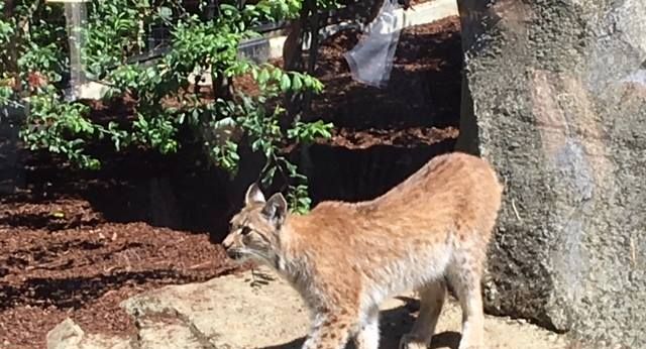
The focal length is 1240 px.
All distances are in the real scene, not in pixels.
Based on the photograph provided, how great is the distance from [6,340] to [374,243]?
2.28 m

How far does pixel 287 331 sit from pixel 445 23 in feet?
22.0

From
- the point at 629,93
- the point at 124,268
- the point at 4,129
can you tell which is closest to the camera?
the point at 629,93

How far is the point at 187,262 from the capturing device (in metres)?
8.09

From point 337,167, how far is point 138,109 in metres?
2.40

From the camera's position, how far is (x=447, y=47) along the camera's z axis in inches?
468

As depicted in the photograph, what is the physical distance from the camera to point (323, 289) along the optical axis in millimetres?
6133

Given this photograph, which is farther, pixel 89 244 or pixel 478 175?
pixel 89 244

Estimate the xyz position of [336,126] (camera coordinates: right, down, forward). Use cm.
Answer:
(11, -39, 1016)

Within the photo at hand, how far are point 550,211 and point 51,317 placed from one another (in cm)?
298

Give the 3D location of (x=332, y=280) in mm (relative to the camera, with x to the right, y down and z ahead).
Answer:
(47, 527, 6148)

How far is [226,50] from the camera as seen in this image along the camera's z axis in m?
6.52

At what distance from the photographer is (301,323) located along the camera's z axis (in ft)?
22.7

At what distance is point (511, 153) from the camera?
669 centimetres

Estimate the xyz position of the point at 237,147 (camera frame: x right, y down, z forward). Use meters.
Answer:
(-0.56, -0.17, 8.10)

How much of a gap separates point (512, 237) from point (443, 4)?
710 centimetres

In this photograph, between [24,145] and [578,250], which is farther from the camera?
[24,145]

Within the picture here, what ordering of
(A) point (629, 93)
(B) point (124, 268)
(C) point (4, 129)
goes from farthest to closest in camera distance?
(C) point (4, 129), (B) point (124, 268), (A) point (629, 93)

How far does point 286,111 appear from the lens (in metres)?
8.62

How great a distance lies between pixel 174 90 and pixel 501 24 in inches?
71.5

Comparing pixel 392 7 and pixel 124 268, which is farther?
pixel 392 7

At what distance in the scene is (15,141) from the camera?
9.77 meters

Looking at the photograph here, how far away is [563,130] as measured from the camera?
6.55m
